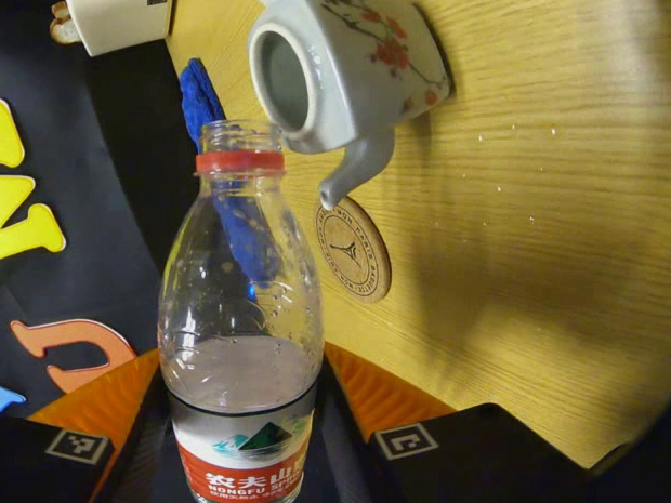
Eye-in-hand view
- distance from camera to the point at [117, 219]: 53 centimetres
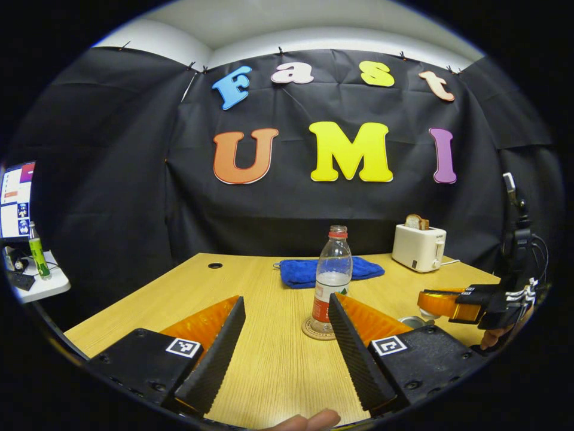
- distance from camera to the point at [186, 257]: 78 centimetres
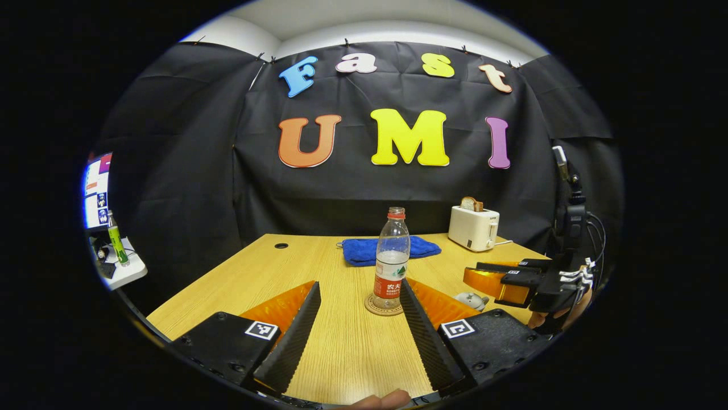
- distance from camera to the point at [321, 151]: 72 centimetres
